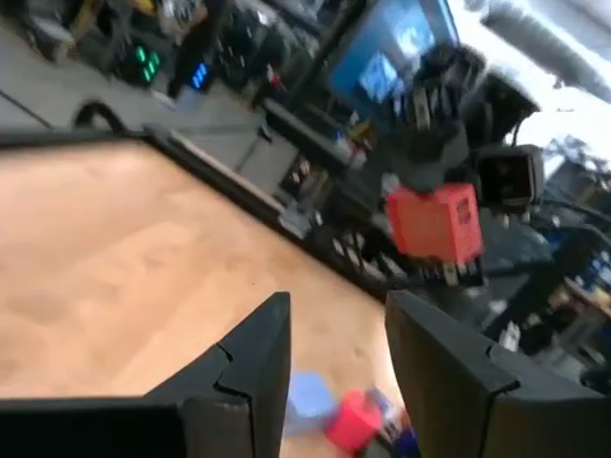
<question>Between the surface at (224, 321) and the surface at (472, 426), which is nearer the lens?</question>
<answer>the surface at (472, 426)</answer>
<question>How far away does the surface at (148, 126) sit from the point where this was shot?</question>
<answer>approx. 28.6in</answer>
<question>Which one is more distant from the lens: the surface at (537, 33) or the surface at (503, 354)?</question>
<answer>the surface at (537, 33)</answer>
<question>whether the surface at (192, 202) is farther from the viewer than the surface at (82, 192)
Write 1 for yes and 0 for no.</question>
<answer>1</answer>
